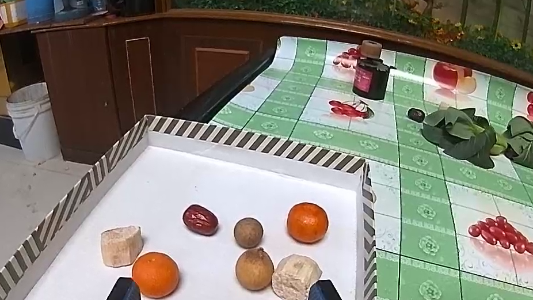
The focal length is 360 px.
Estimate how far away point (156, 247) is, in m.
0.266
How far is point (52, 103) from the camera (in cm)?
158.7
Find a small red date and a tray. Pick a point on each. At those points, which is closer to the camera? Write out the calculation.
Small red date: at (200, 220), depth: about 27.1 cm
Tray: at (170, 132), depth: about 35.5 cm
Compare the depths: 27.1 < 35.5
Answer: small red date
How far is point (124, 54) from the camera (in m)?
1.372
